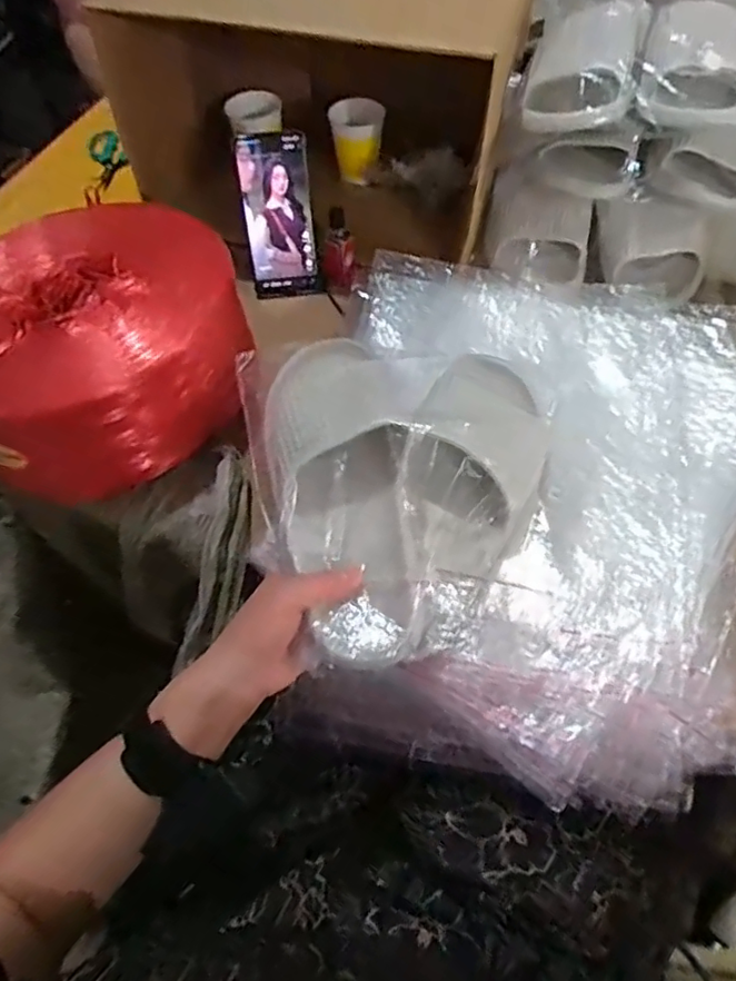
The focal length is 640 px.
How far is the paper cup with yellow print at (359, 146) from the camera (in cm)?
80.0
